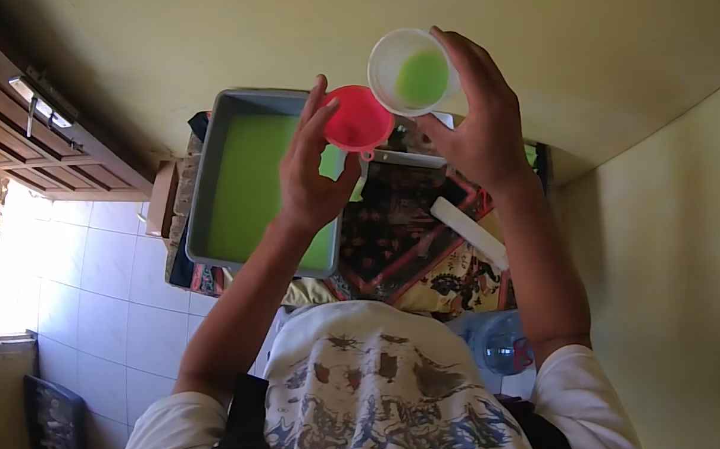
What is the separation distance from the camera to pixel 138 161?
3.606 feet

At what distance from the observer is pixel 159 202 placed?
1160 mm

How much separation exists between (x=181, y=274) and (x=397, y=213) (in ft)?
1.725

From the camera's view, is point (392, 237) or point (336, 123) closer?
point (336, 123)

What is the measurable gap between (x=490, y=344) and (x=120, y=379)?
5.137ft

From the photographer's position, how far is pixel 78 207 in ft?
4.881

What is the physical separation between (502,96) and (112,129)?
109.3 centimetres

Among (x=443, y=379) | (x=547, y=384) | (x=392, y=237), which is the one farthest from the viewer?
(x=392, y=237)

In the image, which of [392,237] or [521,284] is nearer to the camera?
[521,284]

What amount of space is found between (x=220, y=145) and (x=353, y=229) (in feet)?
1.187

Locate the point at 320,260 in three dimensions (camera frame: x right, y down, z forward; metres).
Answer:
(-0.081, 0.074, 0.748)

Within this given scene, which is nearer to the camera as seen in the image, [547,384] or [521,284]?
[547,384]

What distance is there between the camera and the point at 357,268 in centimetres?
83.0

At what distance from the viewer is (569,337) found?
0.401 meters

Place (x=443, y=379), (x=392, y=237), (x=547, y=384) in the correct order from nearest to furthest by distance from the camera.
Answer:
(x=547, y=384) < (x=443, y=379) < (x=392, y=237)

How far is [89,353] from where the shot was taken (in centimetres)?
134.7

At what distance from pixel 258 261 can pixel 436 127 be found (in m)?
0.249

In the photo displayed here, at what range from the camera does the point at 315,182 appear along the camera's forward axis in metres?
0.392

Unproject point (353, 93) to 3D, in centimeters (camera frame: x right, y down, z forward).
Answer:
(-0.7, -14.4, 38.6)

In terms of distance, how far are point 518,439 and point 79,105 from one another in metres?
1.116

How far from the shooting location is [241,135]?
2.780ft

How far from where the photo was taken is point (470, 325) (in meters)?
1.483

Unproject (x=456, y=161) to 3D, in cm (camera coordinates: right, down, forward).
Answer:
(9.2, -5.9, 33.7)
